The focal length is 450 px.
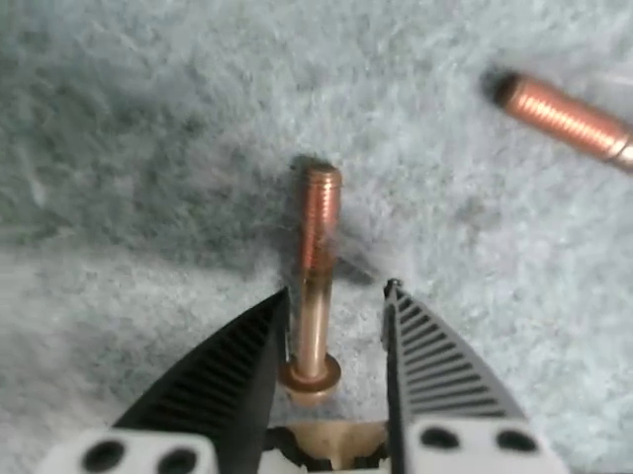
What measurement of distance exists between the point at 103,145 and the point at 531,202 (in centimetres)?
11.1

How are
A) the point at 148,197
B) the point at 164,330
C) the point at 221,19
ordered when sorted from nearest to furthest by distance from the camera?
the point at 221,19 < the point at 148,197 < the point at 164,330

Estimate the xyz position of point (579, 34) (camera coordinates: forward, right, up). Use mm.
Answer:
(97, 57, 44)

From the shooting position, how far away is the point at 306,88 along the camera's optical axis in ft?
0.343

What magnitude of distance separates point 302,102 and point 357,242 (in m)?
0.041

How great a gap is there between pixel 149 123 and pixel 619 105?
112 mm

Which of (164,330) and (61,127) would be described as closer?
(61,127)

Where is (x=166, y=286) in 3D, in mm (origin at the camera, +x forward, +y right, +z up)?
(134, -45, -15)

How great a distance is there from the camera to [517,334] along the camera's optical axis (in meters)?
0.140

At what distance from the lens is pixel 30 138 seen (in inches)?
4.42

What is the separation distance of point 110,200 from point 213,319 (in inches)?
1.83

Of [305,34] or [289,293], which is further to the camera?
[289,293]

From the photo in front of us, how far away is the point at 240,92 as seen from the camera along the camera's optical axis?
105 mm

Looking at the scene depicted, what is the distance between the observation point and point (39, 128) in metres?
0.111

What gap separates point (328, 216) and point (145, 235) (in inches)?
2.06

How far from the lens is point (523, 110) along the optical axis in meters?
0.101

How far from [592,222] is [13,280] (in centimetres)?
16.7

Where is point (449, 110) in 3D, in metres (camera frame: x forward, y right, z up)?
(0.106, 0.031, 0.030)

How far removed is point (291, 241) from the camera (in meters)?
0.126

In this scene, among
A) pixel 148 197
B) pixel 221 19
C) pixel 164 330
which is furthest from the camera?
pixel 164 330

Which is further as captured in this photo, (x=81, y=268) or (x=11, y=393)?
(x=11, y=393)

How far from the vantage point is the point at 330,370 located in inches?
5.38

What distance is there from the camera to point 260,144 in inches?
4.39
